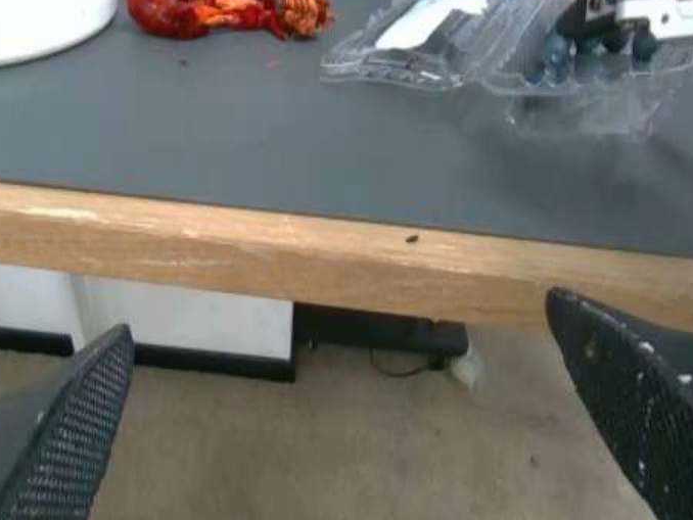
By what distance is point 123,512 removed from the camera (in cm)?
89.4

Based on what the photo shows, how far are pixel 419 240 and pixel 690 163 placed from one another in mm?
190

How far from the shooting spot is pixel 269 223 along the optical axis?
8.40 inches

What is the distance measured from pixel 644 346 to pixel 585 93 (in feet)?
0.875

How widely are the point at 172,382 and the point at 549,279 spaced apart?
1.050m

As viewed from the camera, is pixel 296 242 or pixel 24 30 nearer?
pixel 296 242

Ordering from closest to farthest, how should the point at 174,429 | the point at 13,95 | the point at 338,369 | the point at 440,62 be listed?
the point at 13,95 → the point at 440,62 → the point at 174,429 → the point at 338,369

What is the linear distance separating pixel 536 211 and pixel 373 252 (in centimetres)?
8.8

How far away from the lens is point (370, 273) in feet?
0.689

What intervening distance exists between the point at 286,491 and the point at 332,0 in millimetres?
746

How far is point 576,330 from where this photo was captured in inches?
4.41

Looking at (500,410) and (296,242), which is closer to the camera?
(296,242)

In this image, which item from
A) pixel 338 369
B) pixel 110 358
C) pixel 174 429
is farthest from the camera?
pixel 338 369

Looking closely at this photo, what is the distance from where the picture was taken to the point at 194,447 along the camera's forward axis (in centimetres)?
101.2

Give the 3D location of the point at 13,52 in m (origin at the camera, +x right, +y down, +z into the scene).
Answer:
(-0.201, -0.095, 0.281)

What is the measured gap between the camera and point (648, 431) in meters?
0.090

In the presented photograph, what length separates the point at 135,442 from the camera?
3.276ft

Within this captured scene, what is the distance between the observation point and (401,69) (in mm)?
332

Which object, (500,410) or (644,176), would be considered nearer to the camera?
(644,176)

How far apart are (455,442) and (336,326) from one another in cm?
34.2

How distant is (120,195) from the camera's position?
0.698 ft

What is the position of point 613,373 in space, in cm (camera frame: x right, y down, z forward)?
(5.1, 1.6, 10.0)

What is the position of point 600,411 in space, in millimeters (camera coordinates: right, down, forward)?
(51, 23, 104)
